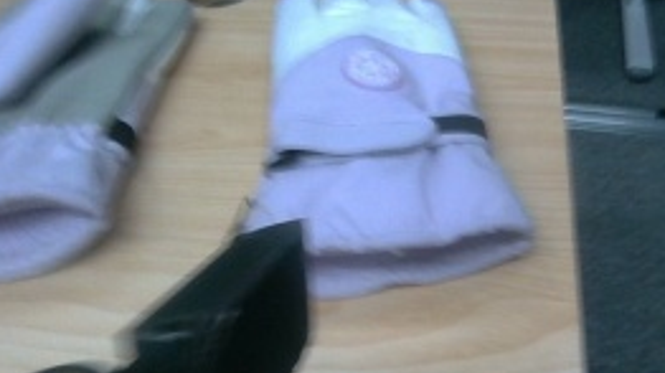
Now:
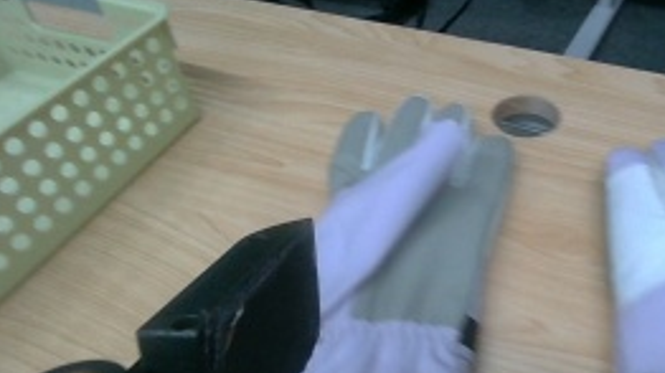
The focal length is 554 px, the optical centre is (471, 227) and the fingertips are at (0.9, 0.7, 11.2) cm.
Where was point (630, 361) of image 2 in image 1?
[274, 119]
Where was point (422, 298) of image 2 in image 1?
[63, 109]
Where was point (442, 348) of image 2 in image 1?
[79, 138]
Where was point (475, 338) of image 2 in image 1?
[138, 148]
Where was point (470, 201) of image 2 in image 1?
[132, 41]
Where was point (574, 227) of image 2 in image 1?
[256, 62]
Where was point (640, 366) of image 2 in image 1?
[280, 117]
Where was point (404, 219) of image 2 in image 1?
[43, 49]
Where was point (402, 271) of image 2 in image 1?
[44, 96]
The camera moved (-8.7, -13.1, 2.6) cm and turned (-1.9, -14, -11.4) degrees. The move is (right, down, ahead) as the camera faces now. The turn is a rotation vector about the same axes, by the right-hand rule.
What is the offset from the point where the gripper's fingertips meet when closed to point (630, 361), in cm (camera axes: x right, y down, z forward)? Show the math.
Match in image 1: (274, 119)
Lens distortion: small
With the camera's turn undone = (274, 119) rotated by (1.9, 14, 11.4) degrees = (441, 83)
Parallax in y = 83 - 361 = -278 px
Pixels from centre = 83 - 227 = -144 px
Depth = (focal length * move down - pixels from centre * move ahead) / parallax = (554 * (-13.1) - (-144) * 2.6) / (-278) = (-7257.4 - (-374.4)) / (-278) = -6883 / (-278) = 24.8 cm
Right of the camera = (x - centre x) * depth / focal length = (630 - 471) * 24.8 / 554 = 7.1 cm
Down from the camera = (y - centre y) * depth / focal length = (361 - 227) * 24.8 / 554 = 6.0 cm
Offset = (right, down, depth) - fingertips = (7.1, 6.0, 24.8) - (0.9, 0.7, 11.2) = (6.2, 5.3, 13.6) cm
Would closing now pinch that exact spot? no
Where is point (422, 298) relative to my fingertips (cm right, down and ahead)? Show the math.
Match in image 1: (63, 109)
Lens distortion: small
With the camera's turn undone = (63, 109) rotated by (1.9, 14, 11.4) degrees = (268, 49)
Parallax in y = 49 - 298 = -249 px
Pixels from centre = 49 - 227 = -178 px
Depth = (focal length * move down - pixels from centre * move ahead) / parallax = (554 * (-13.1) - (-178) * 2.6) / (-249) = (-7257.4 - (-462.8)) / (-249) = -6794.6 / (-249) = 27.3 cm
Right of the camera = (x - centre x) * depth / focal length = (422 - 471) * 27.3 / 554 = -2.4 cm
Down from the camera = (y - centre y) * depth / focal length = (298 - 227) * 27.3 / 554 = 3.5 cm
Offset = (right, down, depth) - fingertips = (-2.4, 3.5, 27.3) - (0.9, 0.7, 11.2) = (-3.3, 2.8, 16.1) cm
Would closing now pinch that exact spot? no
